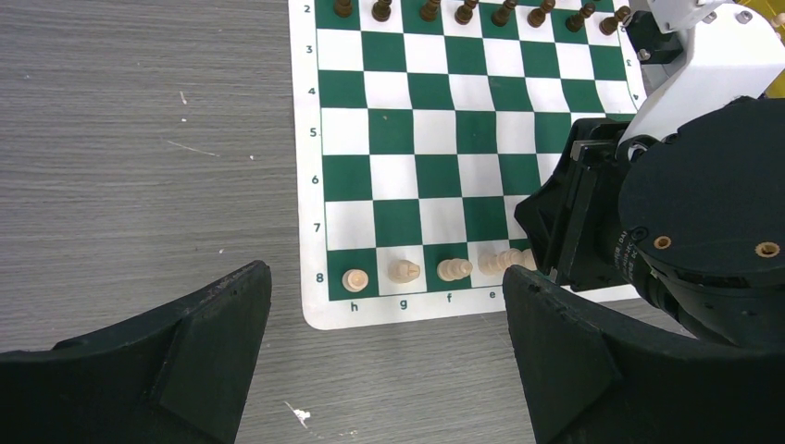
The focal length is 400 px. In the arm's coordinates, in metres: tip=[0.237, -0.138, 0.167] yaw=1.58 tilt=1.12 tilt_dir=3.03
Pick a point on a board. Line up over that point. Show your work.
Board: pixel (440, 104)
Spot straight below the gripper: (341, 294)
Offset right in the image ≈ 0.077 m
Offset up in the image ≈ 0.159 m
Image right, in the arm's axes = (cos(yaw), sin(yaw)) = (cos(1.58), sin(1.58)) = (-0.009, 1.000)
Image up, in the arm's axes = (-sin(yaw), cos(yaw)) = (-1.000, -0.009)
Move = offset right · image right + offset up · image up = 0.077 · (-0.009, 1.000) + 0.159 · (-1.000, -0.009) = (-0.160, 0.076) m
Goal = tip + move = (0.237, -0.138) + (-0.160, 0.076) = (0.077, -0.062) m
Distance to move = √((-0.160)² + 0.076²) = 0.177 m
Lined up before the move (within 0.02 m)? 0.177 ≥ 0.02, so no
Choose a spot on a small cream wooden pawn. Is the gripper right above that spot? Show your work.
Small cream wooden pawn: pixel (454, 268)
Spot straight below the gripper: (341, 294)
Offset right in the image ≈ 0.078 m
Offset up in the image ≈ 0.019 m
Image right, in the arm's axes = (cos(yaw), sin(yaw)) = (cos(1.58), sin(1.58)) = (-0.009, 1.000)
Image up, in the arm's axes = (-sin(yaw), cos(yaw)) = (-1.000, -0.009)
Move = offset right · image right + offset up · image up = 0.078 · (-0.009, 1.000) + 0.019 · (-1.000, -0.009) = (-0.020, 0.078) m
Goal = tip + move = (0.237, -0.138) + (-0.020, 0.078) = (0.217, -0.060) m
Distance to move = √((-0.020)² + 0.078²) = 0.081 m
Lined up (within 0.02 m)? 0.081 ≥ 0.02, so no
